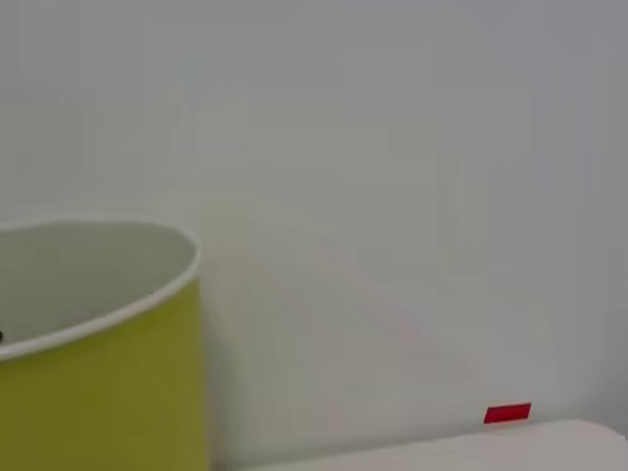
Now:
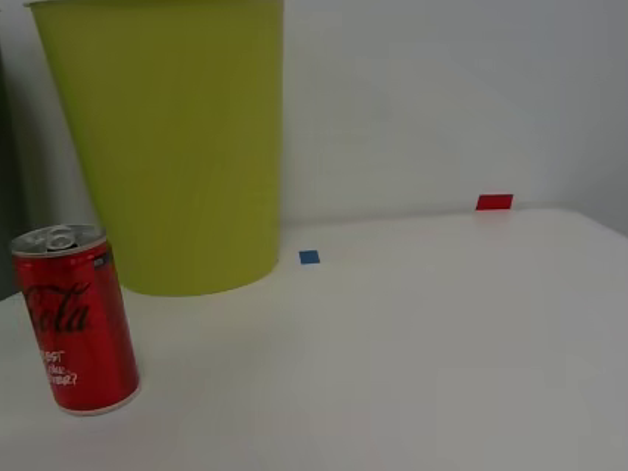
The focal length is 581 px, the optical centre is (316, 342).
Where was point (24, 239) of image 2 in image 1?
out of view
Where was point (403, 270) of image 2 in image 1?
out of view
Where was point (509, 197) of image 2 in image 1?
[525, 407]
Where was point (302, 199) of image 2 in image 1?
[254, 434]
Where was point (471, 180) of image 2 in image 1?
[476, 394]
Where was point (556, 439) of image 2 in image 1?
out of view
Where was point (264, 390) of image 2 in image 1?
out of view
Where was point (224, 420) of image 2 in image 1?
out of view
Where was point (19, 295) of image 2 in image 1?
out of view
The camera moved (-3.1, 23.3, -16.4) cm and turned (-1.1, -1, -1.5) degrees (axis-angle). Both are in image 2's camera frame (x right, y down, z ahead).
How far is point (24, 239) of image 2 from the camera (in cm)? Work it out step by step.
In image 1: out of view, so can't triangulate
Estimated depth ≈ 32.6 cm
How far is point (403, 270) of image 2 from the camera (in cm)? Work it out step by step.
In image 1: out of view, so can't triangulate
Estimated depth ≈ 54.1 cm
